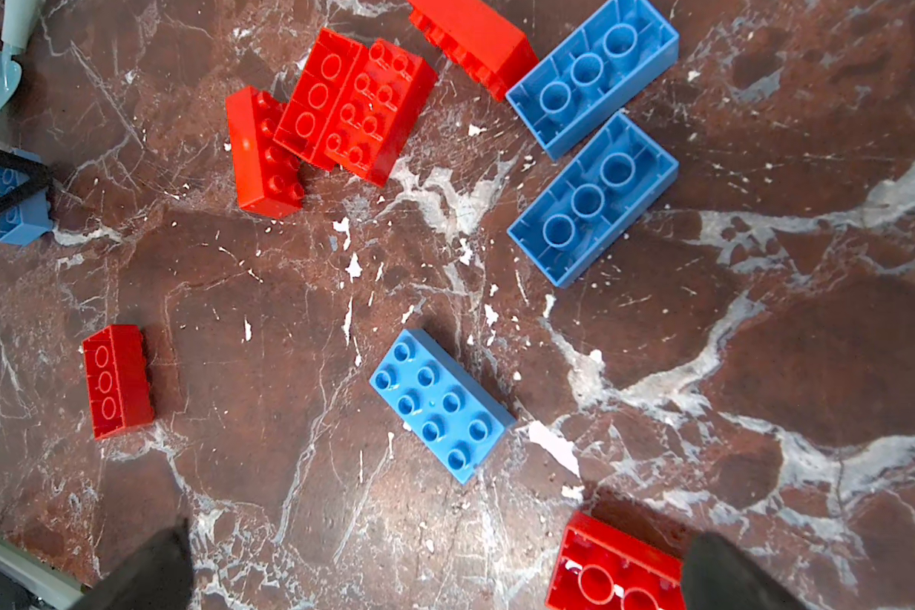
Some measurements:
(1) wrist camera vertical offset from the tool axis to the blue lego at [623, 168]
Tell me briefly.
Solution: 2.8 centimeters up in the tool frame.
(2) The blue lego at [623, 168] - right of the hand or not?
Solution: yep
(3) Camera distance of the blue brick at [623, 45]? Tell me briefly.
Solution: Close to 21.5 centimeters.
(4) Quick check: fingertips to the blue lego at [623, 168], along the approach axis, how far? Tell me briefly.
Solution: Approximately 14.2 centimeters.
